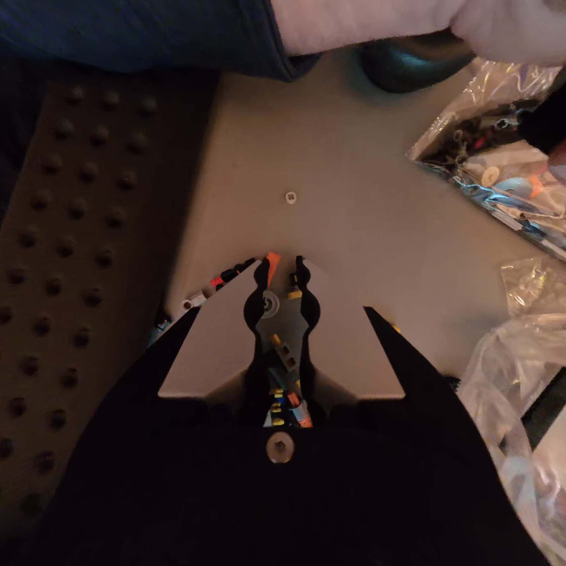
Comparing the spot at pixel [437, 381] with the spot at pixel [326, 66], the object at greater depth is the spot at pixel [326, 66].
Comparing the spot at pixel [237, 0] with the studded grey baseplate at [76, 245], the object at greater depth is the studded grey baseplate at [76, 245].
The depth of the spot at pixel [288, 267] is 0.16 m.
